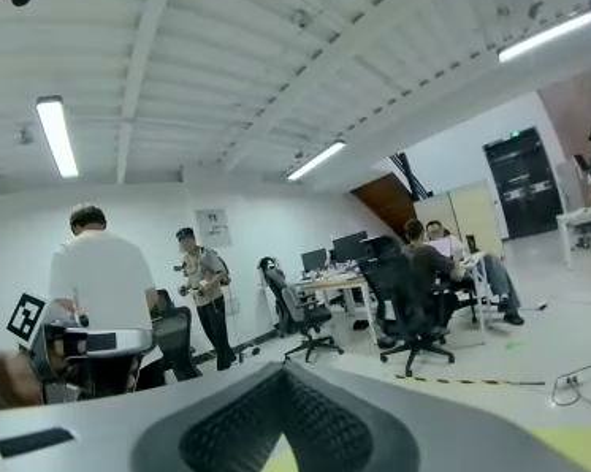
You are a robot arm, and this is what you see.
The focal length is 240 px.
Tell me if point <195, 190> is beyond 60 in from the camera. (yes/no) Yes.
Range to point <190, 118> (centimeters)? Somewhere near 232.3 cm.
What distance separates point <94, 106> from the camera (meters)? That's 1.611 m.
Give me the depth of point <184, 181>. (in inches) Around 126.5 in.
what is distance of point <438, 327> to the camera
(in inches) 70.5 in, roughly.
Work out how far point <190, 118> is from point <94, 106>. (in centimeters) Just about 98.3 cm.
